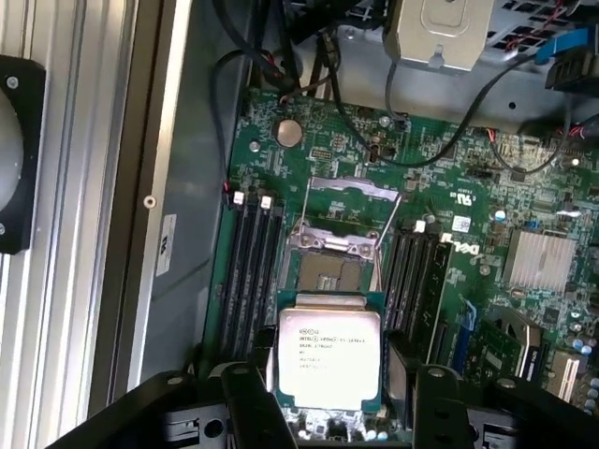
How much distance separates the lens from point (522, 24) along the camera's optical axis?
0.243m

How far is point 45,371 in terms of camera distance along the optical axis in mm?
332

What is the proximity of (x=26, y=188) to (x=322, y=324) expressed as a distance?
0.983ft

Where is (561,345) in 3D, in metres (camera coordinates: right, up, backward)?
(0.214, -0.096, -0.298)

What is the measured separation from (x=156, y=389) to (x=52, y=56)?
1.071ft

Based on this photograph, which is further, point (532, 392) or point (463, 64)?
point (463, 64)

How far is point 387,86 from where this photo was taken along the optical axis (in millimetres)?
216

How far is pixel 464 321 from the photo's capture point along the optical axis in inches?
11.45

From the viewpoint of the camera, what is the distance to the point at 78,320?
32.7cm

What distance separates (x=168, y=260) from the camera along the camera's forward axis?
0.625 ft

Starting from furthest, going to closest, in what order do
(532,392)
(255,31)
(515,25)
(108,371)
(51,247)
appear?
(51,247), (255,31), (515,25), (108,371), (532,392)

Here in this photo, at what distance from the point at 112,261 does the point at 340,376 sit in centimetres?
9.5

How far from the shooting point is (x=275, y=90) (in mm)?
281

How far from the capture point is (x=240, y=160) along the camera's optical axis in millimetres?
287

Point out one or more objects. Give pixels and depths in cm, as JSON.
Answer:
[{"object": "cpu", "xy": [328, 345], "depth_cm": 13.7}, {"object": "socket", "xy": [329, 271], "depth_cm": 29.0}]

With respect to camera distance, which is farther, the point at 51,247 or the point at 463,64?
the point at 51,247

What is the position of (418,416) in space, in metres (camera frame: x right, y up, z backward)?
(0.026, -0.041, -0.080)

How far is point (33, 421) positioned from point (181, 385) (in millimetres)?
348
